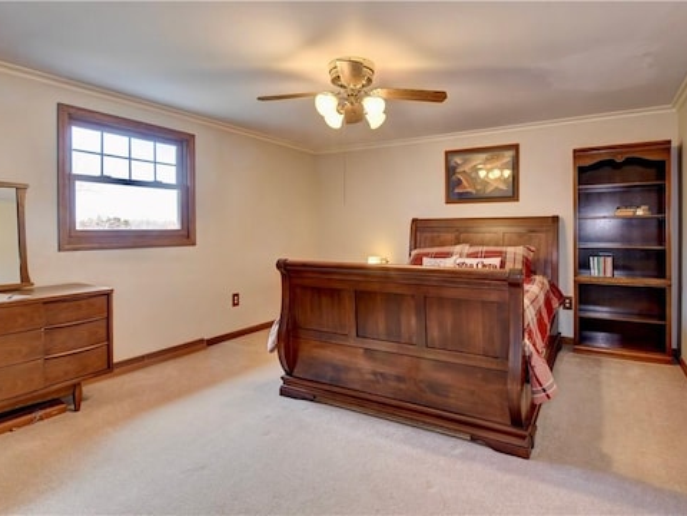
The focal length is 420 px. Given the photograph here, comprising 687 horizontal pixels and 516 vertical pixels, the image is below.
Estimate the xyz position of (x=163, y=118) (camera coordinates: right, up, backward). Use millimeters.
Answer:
(-1581, 1238, -3851)

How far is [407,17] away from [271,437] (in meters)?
2.35

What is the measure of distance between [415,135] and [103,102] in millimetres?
2993

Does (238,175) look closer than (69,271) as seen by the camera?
No

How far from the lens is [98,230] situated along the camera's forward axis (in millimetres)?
3473

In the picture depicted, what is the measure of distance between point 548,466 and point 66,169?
12.0 ft

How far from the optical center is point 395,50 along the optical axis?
98.3 inches

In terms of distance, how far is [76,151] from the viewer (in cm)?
333

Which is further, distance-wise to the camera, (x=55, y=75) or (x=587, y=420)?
(x=55, y=75)

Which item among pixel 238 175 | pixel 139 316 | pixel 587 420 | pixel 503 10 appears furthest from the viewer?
pixel 238 175

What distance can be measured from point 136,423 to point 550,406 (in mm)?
2570

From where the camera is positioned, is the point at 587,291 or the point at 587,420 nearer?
the point at 587,420

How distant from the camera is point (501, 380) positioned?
7.02 ft

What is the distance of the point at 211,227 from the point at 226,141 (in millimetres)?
913

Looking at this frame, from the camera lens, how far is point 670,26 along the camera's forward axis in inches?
83.9

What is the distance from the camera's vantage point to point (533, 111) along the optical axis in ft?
12.1

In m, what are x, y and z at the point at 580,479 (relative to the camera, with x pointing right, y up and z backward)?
(1.10, -1.02, -1.87)

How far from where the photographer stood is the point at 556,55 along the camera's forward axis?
251 centimetres

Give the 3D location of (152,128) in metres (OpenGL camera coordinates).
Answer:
(-1.64, 1.12, -3.75)

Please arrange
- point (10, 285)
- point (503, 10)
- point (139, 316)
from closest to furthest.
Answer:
point (503, 10) < point (10, 285) < point (139, 316)

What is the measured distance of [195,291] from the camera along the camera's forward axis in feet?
13.7

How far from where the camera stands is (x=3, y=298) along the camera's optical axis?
2.54 metres

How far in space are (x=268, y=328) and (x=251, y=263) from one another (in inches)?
31.6
